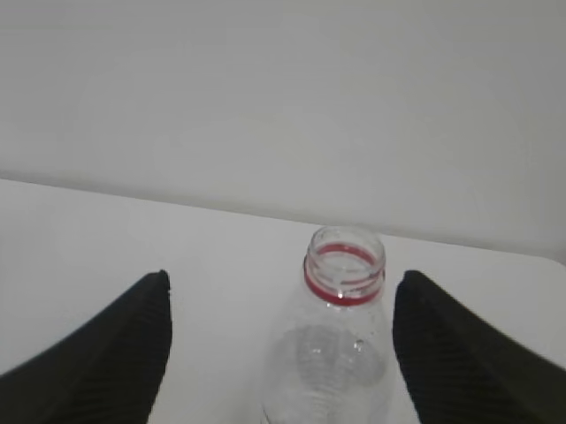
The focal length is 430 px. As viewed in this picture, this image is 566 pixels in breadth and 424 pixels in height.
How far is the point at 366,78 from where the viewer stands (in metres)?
0.426

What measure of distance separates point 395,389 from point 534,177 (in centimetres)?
26.7

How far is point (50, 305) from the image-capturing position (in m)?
0.409

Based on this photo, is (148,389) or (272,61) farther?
(272,61)

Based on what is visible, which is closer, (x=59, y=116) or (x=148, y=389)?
(x=148, y=389)

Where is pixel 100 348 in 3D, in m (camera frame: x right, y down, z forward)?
(-0.034, 0.028, 0.080)

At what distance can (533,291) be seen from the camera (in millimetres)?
453

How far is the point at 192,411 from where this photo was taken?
333 millimetres

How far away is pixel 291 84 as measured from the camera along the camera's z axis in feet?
1.452

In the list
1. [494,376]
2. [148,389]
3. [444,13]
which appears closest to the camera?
[494,376]

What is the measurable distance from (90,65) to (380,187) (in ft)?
1.129

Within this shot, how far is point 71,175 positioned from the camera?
0.565 m

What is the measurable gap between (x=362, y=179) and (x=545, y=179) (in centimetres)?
18.8

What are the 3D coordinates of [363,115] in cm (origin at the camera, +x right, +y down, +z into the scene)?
(8.1, -8.3, 44.8)

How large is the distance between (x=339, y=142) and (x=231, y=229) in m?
0.161

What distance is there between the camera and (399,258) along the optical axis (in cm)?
48.5

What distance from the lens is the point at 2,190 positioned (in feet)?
1.805
